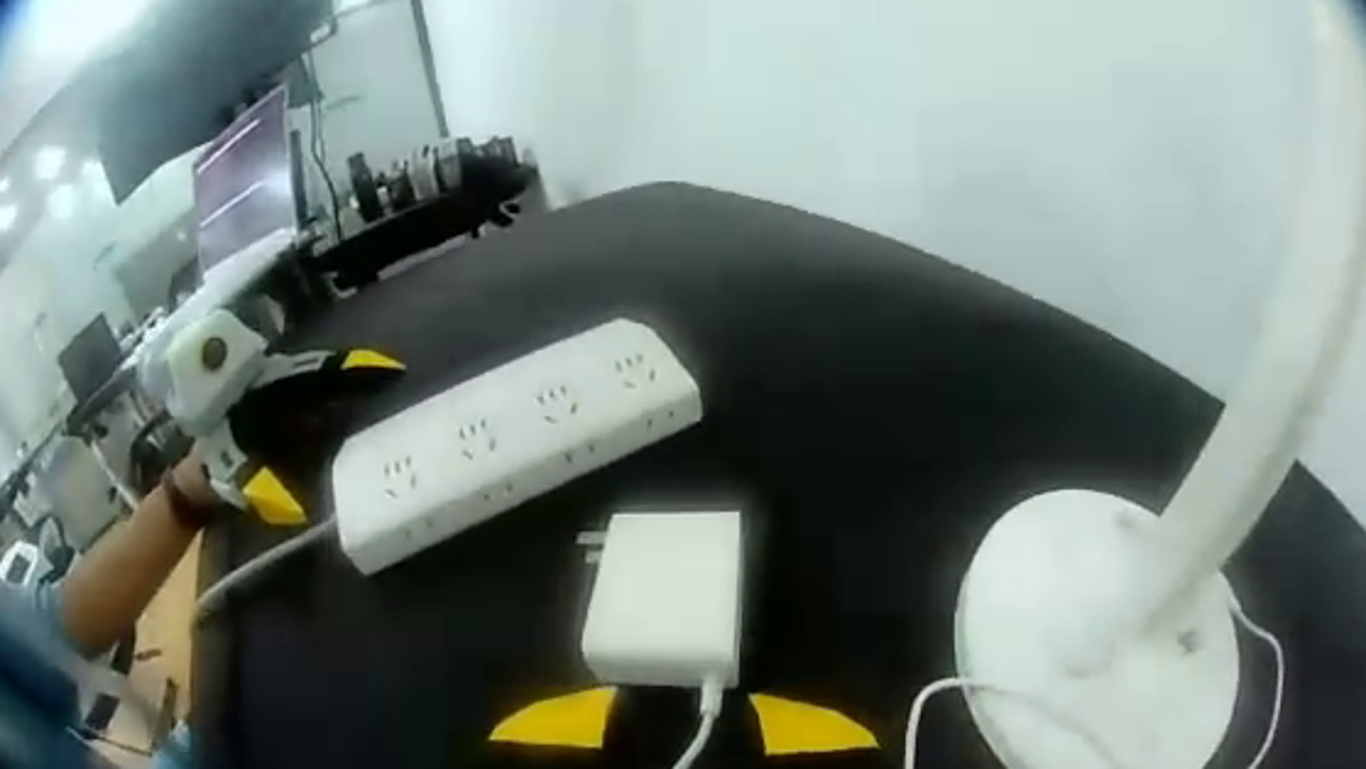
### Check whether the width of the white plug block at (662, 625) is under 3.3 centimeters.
No.

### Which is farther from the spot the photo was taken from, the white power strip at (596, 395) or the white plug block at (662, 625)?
The white power strip.

